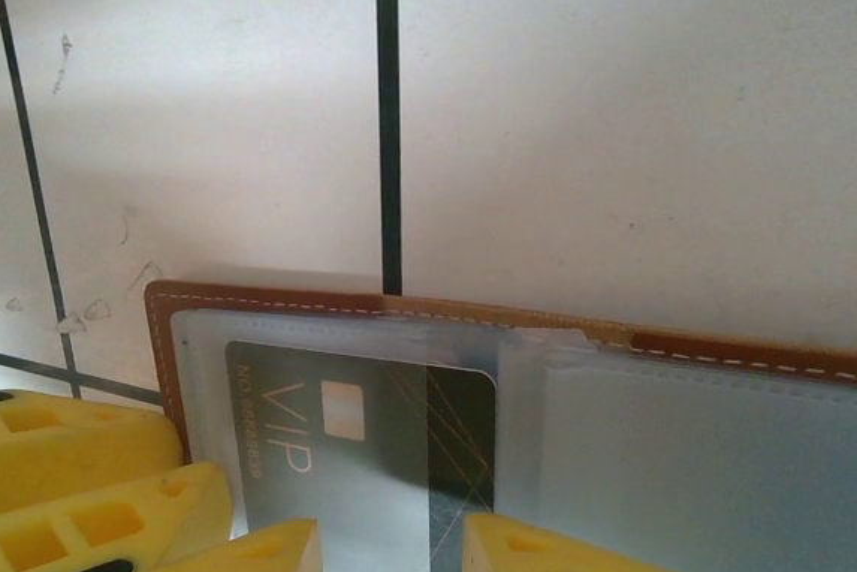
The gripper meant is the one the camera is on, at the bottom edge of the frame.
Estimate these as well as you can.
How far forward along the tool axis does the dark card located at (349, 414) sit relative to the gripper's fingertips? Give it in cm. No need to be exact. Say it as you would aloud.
two centimetres

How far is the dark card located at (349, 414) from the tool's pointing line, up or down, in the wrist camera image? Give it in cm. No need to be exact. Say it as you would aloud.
up: one centimetre

